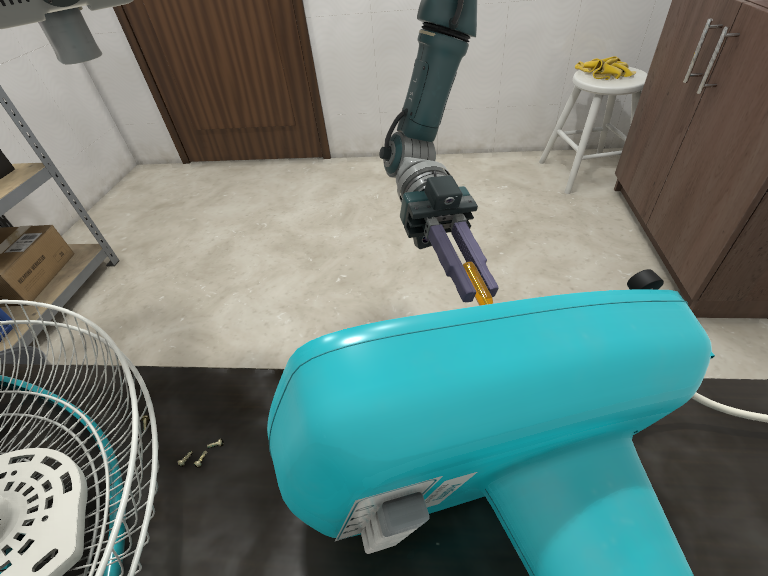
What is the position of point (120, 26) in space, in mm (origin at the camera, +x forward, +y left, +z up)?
(2014, 1277, 1267)

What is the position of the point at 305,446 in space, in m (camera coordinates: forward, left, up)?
(0.161, 0.030, -0.061)

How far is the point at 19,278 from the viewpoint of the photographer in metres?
1.485

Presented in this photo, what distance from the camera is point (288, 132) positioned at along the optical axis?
7.567 feet

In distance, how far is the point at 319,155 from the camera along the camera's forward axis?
238.6 cm

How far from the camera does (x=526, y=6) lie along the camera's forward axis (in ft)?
5.946

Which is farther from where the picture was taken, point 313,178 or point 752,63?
point 313,178

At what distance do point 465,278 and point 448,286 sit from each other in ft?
3.746

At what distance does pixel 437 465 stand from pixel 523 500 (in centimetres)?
7.8

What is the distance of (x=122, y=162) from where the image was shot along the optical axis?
2422mm

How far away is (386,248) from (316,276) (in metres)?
0.319

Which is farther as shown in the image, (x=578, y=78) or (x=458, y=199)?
(x=578, y=78)

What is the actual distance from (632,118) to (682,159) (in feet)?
1.718

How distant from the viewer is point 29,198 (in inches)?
73.55

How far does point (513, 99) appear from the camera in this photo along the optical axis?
2084mm

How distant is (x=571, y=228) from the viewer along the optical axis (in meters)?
1.748

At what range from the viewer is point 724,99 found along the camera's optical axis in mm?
1164

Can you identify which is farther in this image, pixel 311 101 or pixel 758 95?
pixel 311 101

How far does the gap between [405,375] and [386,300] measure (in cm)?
137.5

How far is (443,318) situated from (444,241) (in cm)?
29.4

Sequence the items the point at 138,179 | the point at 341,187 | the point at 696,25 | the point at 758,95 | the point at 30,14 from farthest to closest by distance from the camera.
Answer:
the point at 138,179, the point at 341,187, the point at 696,25, the point at 758,95, the point at 30,14

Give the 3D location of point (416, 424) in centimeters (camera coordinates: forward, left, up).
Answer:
(15.3, -1.2, -5.0)

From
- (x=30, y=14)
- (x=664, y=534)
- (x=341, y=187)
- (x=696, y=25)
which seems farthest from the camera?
(x=341, y=187)
